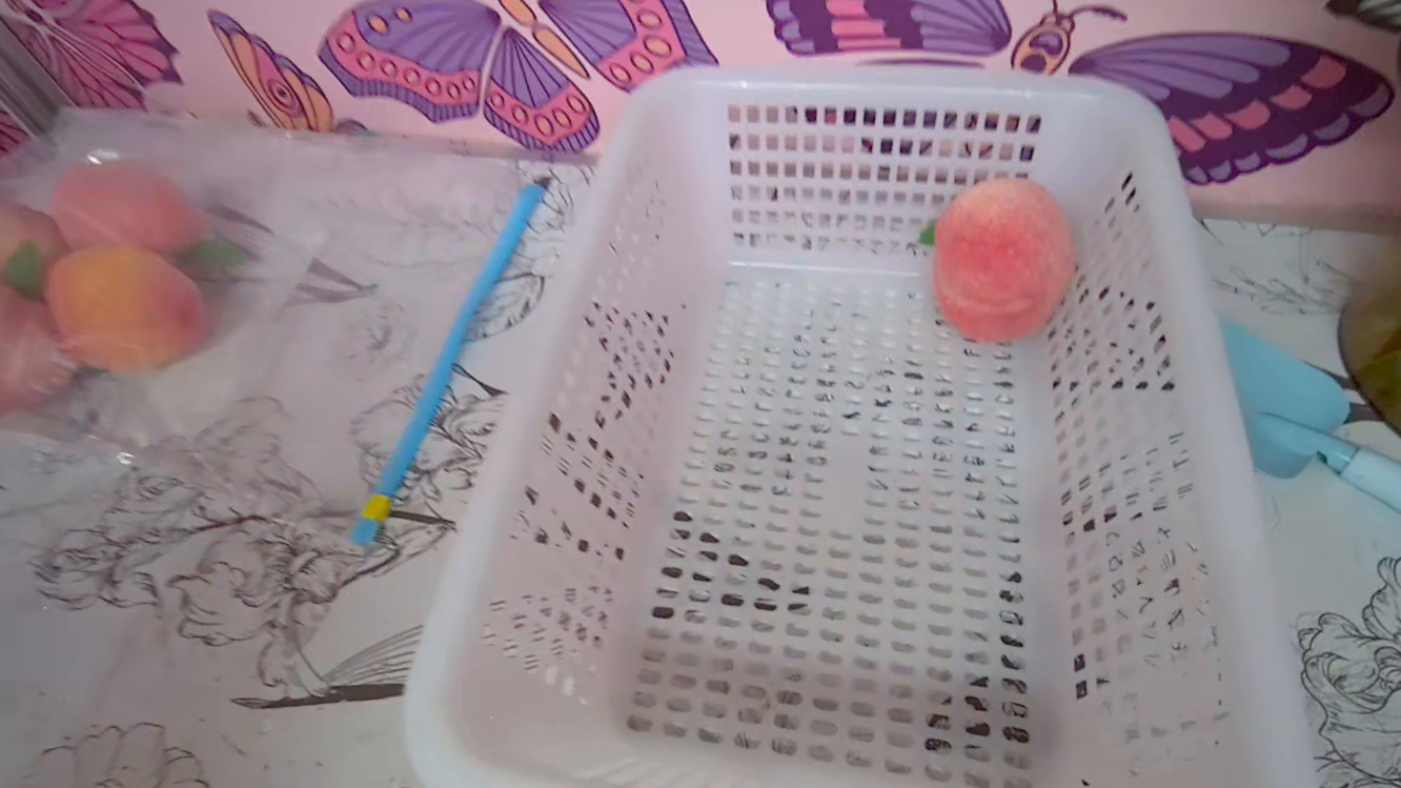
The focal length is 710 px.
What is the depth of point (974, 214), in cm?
35.1
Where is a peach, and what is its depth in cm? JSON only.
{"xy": [123, 301], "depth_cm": 40.4}
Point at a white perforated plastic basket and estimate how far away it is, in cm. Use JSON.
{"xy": [853, 599], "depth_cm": 33.4}
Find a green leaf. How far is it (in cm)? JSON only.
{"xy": [25, 266], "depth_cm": 41.0}
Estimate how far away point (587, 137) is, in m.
0.540
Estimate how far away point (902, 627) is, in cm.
32.9
